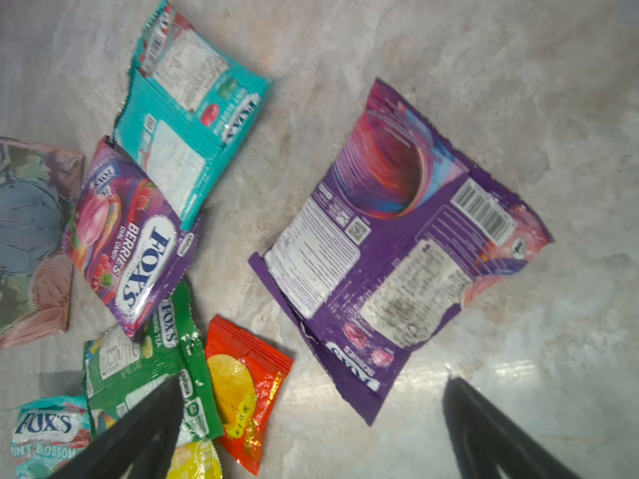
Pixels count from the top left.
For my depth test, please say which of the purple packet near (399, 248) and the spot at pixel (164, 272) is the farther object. The spot at pixel (164, 272), by depth.
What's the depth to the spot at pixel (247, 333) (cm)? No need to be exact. Maybe 24 cm.
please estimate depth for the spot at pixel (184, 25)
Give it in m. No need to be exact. 0.23 m from the camera.
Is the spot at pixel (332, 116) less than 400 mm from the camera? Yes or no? Yes
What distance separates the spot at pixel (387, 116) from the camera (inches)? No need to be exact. 7 in, roughly.
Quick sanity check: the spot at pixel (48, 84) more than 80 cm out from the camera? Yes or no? No
